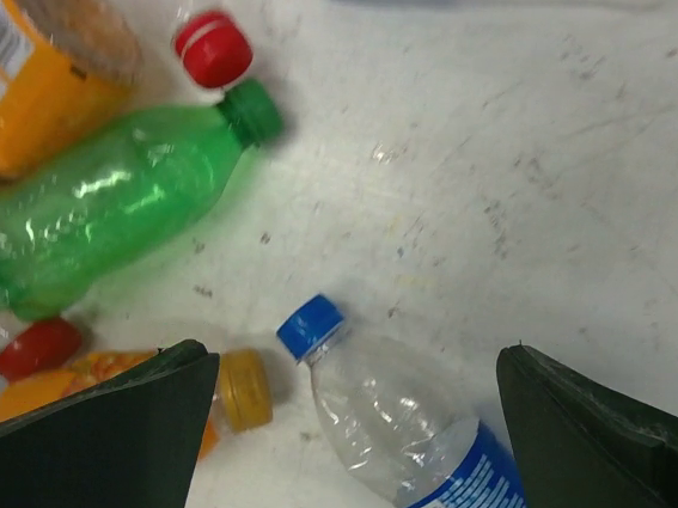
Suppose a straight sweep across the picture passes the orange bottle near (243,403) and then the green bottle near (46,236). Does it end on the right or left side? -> left
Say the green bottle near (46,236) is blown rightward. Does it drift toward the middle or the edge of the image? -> the middle
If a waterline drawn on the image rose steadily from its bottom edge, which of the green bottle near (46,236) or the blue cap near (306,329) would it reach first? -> the blue cap
